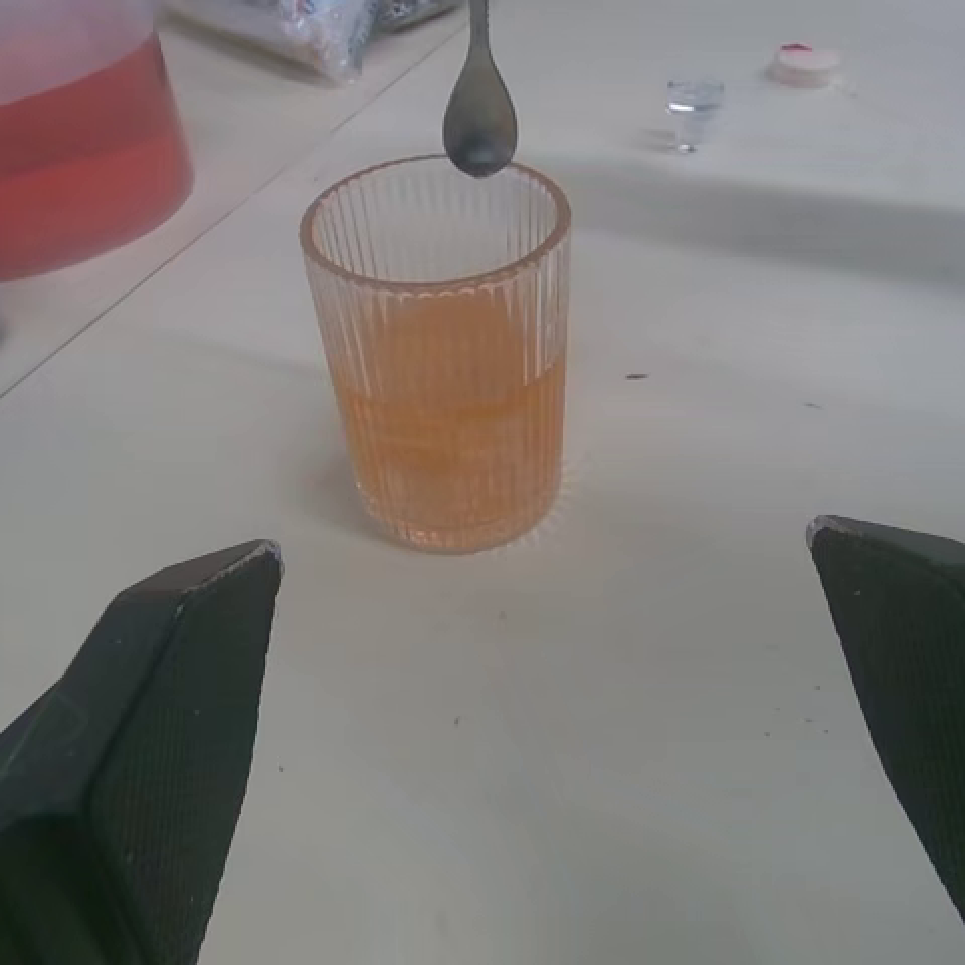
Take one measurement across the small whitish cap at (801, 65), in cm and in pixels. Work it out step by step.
Physical size ≈ 3.8 cm
Opposite edges: (773, 61), (839, 72)
Size in pixels = √((839 − 773)² + (72 − 61)²) = 67 px
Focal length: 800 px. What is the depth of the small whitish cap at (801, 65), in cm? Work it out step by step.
Depth = focal length × physical size / size in pixels = 800 × 3.8 / 67 = 45.4 cm
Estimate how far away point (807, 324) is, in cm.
30.2
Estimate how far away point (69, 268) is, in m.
0.371
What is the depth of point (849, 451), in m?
0.256
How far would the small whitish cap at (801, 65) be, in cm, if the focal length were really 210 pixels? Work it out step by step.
Depth = focal length × physical size / size in pixels = 210 × 3.8 / 67 = 11.9 cm
